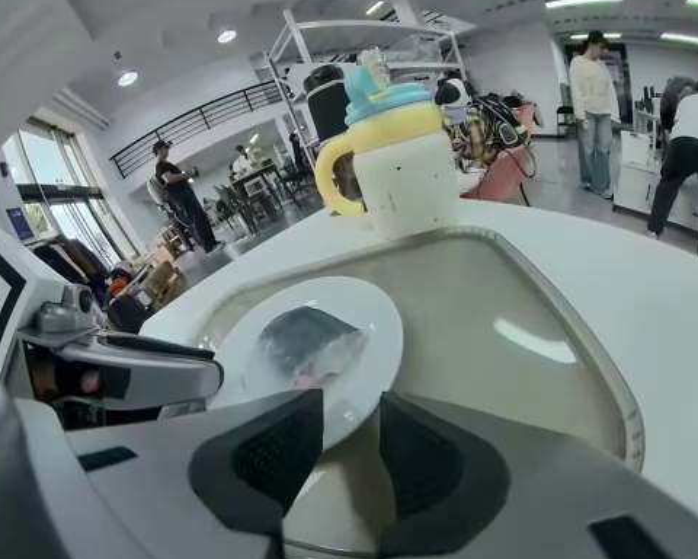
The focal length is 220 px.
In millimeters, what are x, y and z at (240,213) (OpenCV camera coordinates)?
(-1573, -964, 2968)

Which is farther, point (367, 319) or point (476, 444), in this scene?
point (367, 319)

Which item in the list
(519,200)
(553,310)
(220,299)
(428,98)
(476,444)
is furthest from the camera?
(519,200)

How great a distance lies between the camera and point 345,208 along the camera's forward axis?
295mm

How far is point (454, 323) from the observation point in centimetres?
13.5

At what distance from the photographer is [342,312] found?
14.8cm

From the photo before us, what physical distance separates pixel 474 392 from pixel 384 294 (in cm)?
8.0

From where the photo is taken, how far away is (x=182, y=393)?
0.107m

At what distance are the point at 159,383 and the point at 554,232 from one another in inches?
13.31

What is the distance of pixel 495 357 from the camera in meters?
0.105

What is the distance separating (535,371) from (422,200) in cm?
18.5

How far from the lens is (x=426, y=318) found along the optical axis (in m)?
0.147

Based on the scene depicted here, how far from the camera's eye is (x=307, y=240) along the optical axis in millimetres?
367

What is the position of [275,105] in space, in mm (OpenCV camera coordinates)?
(-1689, -3963, 4167)

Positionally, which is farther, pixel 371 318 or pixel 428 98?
pixel 428 98

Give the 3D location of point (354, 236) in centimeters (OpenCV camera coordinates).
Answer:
(0.7, -6.0, 30.6)

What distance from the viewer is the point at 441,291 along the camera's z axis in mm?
162

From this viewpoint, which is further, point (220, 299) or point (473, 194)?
point (473, 194)

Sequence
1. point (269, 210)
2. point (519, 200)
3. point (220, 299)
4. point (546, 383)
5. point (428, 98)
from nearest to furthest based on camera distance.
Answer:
point (546, 383)
point (428, 98)
point (220, 299)
point (519, 200)
point (269, 210)

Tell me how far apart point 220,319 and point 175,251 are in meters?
4.975

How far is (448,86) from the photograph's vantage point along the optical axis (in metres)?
0.168

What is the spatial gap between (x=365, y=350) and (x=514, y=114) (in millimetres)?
1740

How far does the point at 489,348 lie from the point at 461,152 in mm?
1600
